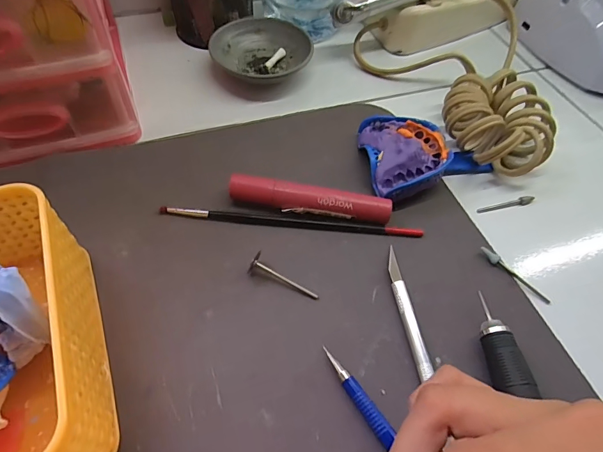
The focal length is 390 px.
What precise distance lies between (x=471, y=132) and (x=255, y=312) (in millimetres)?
197

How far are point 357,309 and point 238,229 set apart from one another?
91mm

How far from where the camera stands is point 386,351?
0.211 m

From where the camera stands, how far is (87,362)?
0.551 feet

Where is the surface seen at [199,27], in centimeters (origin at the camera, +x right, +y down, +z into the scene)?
(-9.5, -18.6, 35.9)

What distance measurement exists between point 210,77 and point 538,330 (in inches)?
12.47

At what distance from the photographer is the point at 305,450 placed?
186 mm

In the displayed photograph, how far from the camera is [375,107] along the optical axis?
33.0 centimetres

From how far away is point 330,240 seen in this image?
25.2cm

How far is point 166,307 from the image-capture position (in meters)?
0.217

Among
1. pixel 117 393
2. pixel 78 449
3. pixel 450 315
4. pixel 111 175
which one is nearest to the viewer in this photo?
pixel 78 449

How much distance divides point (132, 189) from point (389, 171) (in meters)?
0.179

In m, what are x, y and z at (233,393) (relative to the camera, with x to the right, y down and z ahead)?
(-0.034, 0.085, 0.196)

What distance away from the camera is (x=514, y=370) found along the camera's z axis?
190mm

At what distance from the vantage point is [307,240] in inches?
9.85

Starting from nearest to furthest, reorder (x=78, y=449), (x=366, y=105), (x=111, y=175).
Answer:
(x=78, y=449) < (x=111, y=175) < (x=366, y=105)

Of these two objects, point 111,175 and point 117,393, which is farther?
point 111,175

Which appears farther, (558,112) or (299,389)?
(558,112)

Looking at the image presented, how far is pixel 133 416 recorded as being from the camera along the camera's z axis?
0.188 m

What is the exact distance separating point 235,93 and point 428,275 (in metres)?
0.224

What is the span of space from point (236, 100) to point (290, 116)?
0.171 ft

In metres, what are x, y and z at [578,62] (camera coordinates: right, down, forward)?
(0.253, -0.150, 0.354)
